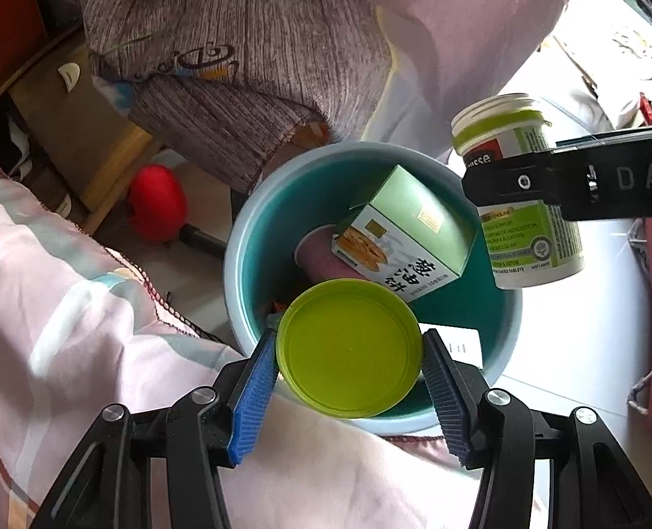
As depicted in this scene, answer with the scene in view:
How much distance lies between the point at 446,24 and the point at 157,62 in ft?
1.356

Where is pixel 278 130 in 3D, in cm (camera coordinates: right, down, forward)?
(-4.2, -11.5, 25.4)

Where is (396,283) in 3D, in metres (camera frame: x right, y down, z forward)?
(0.066, 0.018, 0.292)

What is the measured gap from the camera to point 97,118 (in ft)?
1.300

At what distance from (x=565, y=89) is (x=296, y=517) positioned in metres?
2.295

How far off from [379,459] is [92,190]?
621 millimetres

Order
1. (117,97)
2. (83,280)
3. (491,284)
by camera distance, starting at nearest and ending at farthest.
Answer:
1. (83,280)
2. (491,284)
3. (117,97)

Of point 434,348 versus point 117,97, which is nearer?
point 434,348

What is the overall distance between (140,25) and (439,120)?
452 millimetres

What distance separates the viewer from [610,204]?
2.27 inches

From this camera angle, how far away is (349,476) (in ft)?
0.371

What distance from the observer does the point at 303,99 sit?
246 mm

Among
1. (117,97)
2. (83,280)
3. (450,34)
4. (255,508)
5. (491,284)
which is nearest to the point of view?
(255,508)

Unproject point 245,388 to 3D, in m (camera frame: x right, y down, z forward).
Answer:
(-0.023, 0.035, 0.082)

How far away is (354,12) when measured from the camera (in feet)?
0.939

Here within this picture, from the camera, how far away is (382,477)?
116 millimetres

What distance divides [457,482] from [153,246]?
2.323 ft

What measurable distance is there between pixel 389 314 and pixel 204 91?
0.263 metres

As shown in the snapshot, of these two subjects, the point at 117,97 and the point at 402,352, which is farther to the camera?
the point at 117,97

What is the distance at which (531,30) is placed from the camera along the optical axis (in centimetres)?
28.4

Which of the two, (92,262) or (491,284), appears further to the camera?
(491,284)

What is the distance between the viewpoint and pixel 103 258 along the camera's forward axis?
0.155 m

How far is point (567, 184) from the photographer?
6.6 cm
